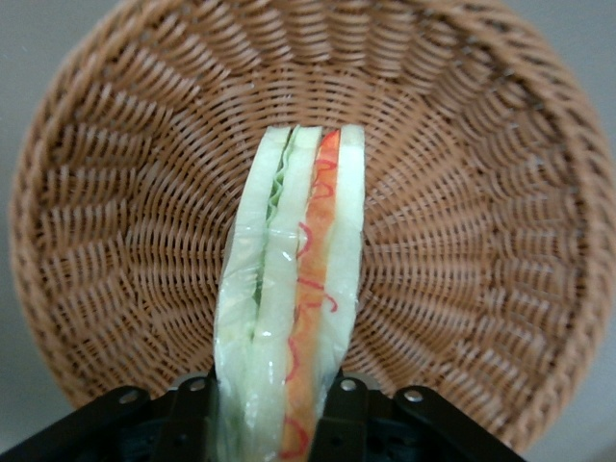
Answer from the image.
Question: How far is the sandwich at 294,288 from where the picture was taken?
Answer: about 13.5 centimeters

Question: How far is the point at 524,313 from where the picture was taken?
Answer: about 20.1 centimeters

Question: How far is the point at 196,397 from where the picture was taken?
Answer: about 11.1 centimeters

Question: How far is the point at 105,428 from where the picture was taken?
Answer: about 9.8 centimeters

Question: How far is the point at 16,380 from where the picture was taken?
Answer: about 26.1 centimeters

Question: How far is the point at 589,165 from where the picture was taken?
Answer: about 16.1 centimeters

